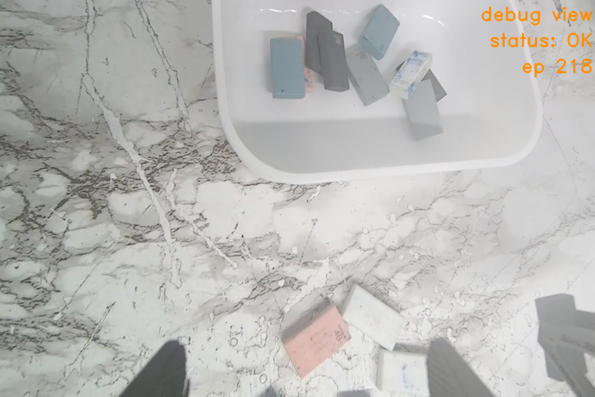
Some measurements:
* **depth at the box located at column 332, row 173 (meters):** 0.23
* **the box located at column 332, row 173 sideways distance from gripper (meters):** 0.02 to the right
